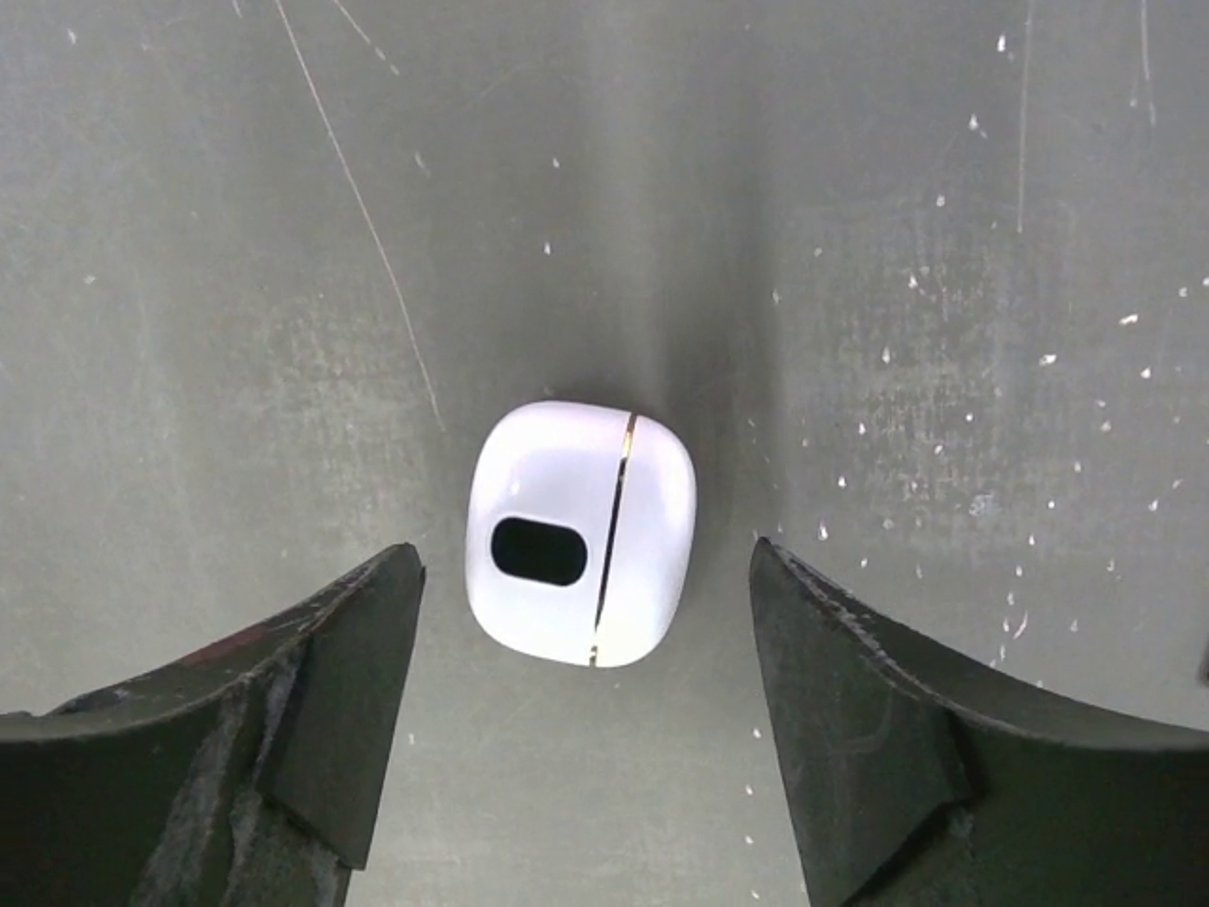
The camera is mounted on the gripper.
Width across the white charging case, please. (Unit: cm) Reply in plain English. roughly 4.3 cm
